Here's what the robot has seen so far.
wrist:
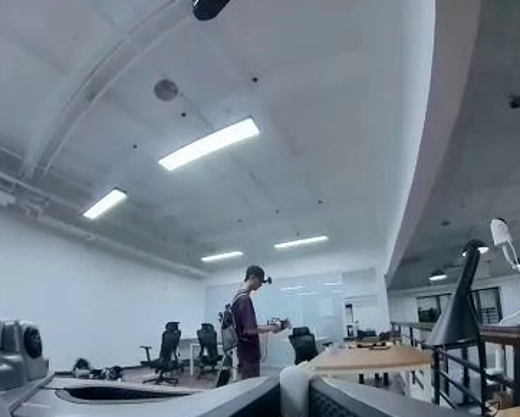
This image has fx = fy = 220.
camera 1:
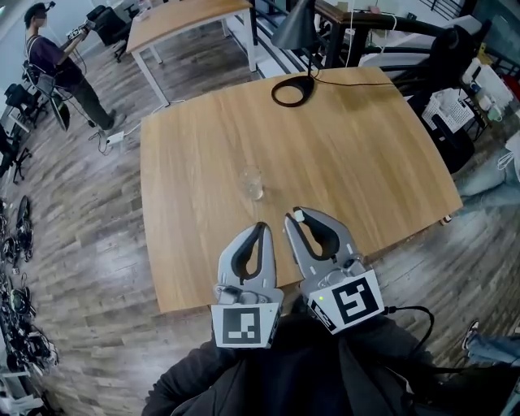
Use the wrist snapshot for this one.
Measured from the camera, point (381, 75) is 2.06 meters away.
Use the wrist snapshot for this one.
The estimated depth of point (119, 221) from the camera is 4.62 meters.
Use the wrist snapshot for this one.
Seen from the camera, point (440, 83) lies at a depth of 0.84 meters.
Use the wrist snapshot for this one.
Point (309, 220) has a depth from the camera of 4.97 meters.
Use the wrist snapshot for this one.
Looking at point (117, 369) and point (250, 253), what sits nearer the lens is point (117, 369).
